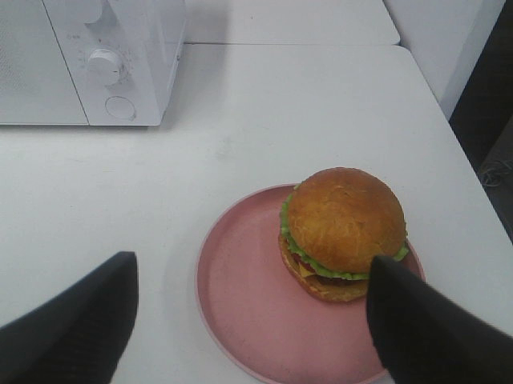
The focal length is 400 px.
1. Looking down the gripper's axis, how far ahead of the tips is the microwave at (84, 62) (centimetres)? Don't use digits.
Thirty-seven centimetres
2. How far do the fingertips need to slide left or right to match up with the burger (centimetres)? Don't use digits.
Right seven centimetres
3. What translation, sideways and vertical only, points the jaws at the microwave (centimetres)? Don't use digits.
Left nineteen centimetres, up three centimetres
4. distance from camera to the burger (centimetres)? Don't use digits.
Thirty-two centimetres
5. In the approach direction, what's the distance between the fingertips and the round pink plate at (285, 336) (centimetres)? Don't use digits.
Seventeen centimetres
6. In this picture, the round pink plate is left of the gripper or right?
Right
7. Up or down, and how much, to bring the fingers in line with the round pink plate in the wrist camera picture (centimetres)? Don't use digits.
Down eighteen centimetres
